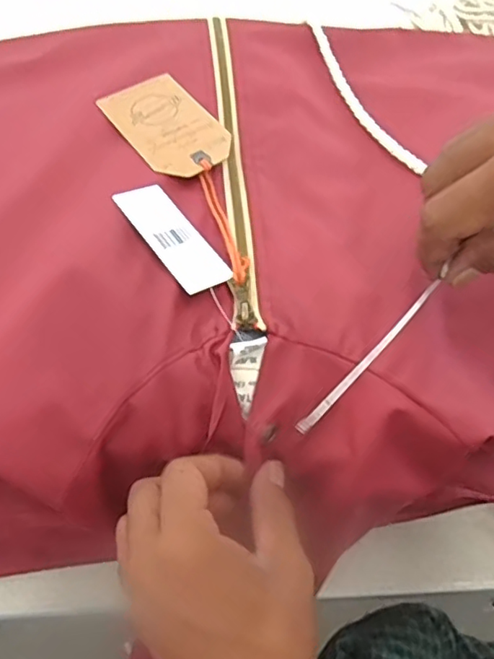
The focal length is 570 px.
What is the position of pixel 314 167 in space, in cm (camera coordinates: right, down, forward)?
(4.6, -10.9, 38.6)

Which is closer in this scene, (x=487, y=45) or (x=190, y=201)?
(x=190, y=201)

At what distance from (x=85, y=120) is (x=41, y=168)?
0.182 ft

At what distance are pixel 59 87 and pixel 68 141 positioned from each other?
5.9cm

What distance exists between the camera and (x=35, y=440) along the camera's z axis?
0.279 meters

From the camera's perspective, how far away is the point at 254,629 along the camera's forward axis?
23.1cm

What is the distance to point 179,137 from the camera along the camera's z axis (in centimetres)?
37.5

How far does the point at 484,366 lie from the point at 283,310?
0.117 meters

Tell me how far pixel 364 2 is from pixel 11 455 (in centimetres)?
108.3

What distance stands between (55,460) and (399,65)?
391mm

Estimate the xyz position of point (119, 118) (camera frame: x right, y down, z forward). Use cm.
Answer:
(-8.6, -14.3, 38.4)

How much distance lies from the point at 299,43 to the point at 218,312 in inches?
10.50

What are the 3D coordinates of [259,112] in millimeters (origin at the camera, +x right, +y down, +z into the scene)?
(9, -154, 408)

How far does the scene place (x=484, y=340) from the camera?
32.6 centimetres

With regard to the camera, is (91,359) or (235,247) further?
(235,247)

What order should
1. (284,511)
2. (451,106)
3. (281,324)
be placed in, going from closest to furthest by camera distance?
(284,511) < (281,324) < (451,106)

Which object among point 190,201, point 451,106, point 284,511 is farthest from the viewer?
point 451,106

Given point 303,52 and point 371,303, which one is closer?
point 371,303

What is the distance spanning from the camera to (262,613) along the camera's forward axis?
0.236 metres

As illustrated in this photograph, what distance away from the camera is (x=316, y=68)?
1.459 feet

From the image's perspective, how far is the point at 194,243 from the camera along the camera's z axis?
0.329 meters

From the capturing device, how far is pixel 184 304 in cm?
30.8

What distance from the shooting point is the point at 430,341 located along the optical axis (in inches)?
12.37
